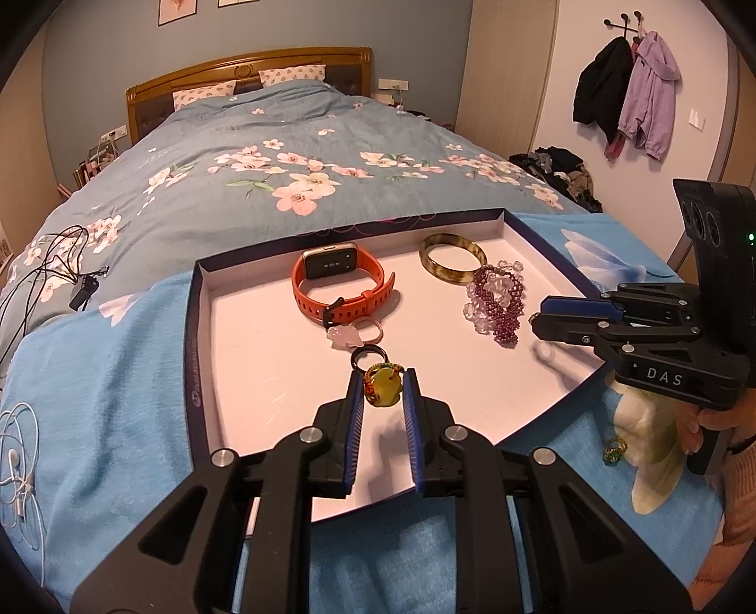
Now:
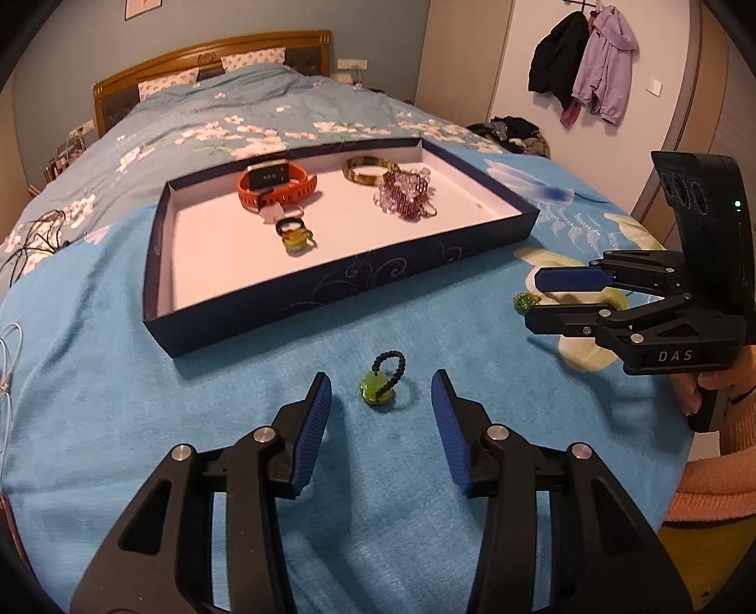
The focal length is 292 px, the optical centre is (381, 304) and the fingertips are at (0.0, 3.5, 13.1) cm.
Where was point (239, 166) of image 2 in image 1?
[292, 245]
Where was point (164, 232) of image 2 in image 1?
[200, 342]
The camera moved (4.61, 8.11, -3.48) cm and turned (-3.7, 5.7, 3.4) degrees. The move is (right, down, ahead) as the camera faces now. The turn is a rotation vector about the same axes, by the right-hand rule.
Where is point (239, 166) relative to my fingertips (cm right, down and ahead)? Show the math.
Match in image 1: (292, 245)
Lens distortion: too large to triangulate
Estimated depth ~ 23.7 cm
Right of the camera ~ -13.8 cm
Down from the camera ~ -13.5 cm
From the fingertips = (right, down, depth) - fingertips = (-13.8, -13.5, 23.7) - (0.0, 3.5, 13.1) = (-13.8, -17.0, 10.6) cm
Would closing now pinch that exact spot? no
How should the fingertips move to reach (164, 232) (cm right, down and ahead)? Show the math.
Match in image 1: (200, 342)
Lens distortion: too large to triangulate
Estimated depth ~ 17.7 cm
Right of the camera ~ -17.0 cm
Down from the camera ~ -5.7 cm
From the fingertips = (right, down, depth) - fingertips = (-17.0, -5.7, 17.7) - (0.0, 3.5, 13.1) = (-17.0, -9.2, 4.6) cm
Would closing now pinch that exact spot? no
